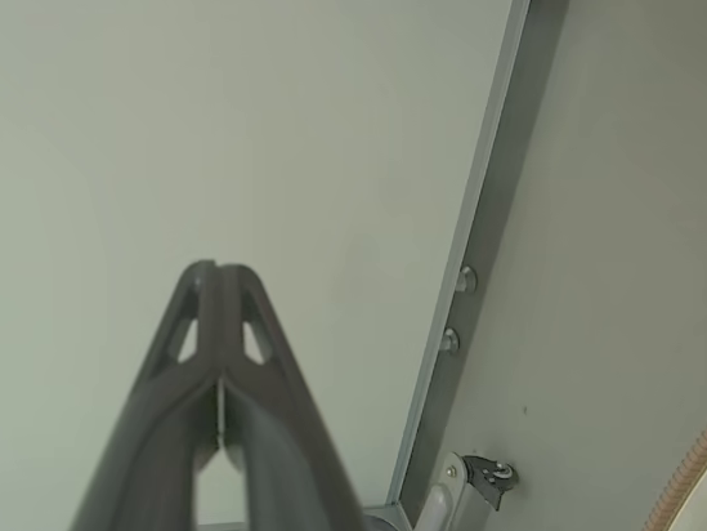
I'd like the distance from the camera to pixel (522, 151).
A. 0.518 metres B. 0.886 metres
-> B
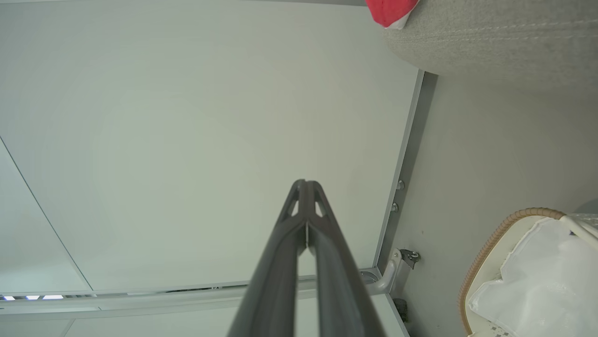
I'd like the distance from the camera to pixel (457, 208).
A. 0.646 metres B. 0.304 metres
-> A
